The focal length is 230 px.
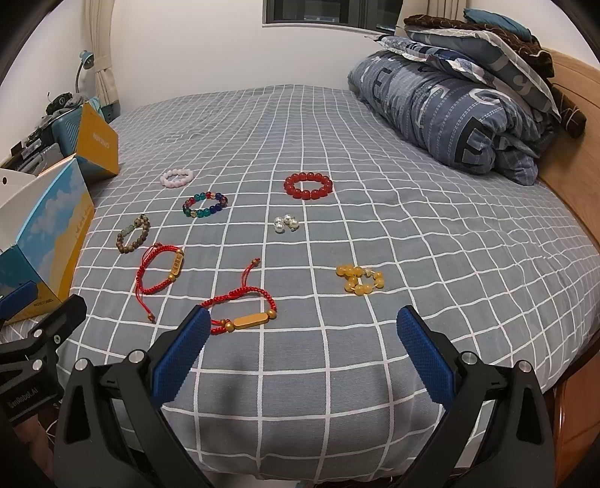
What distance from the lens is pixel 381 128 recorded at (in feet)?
2.349

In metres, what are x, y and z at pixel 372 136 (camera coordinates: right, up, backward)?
(0.200, 0.326, -0.625)

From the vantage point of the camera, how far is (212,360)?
150mm

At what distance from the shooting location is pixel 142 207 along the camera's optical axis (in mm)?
301

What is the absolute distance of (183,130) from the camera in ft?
2.167

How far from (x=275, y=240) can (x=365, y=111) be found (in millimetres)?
847

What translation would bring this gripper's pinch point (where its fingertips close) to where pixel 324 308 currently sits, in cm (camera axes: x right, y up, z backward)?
(1.5, -2.0, -6.8)

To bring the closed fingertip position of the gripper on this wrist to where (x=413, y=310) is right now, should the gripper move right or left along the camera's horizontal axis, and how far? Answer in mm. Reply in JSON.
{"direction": "right", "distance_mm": 52}

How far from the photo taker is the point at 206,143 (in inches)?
21.34

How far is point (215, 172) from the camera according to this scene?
0.391 meters

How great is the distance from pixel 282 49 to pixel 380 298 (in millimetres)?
1243

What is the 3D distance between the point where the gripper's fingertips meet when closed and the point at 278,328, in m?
0.062

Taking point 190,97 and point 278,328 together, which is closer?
point 278,328

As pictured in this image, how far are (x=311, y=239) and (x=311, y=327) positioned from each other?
0.112m

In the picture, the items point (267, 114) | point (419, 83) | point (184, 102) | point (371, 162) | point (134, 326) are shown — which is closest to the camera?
point (134, 326)

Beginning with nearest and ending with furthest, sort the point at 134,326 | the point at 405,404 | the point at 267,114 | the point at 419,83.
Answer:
the point at 405,404, the point at 134,326, the point at 419,83, the point at 267,114

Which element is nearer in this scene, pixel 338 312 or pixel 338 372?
pixel 338 372

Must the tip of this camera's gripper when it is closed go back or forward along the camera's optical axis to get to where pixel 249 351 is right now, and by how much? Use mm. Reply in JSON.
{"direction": "forward", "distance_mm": 30}

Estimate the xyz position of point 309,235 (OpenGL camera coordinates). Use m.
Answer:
(0.003, 0.009, -0.270)

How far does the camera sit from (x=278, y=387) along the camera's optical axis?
5.51 inches

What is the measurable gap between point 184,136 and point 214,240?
0.572 m

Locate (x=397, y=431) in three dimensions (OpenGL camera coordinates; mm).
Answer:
(65, -134, -114)

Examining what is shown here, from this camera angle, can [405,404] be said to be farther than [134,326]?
No

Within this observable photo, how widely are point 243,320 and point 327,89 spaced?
119.7 centimetres

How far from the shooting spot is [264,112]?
2.559ft

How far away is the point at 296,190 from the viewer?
33.1 centimetres

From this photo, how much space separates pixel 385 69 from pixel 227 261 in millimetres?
867
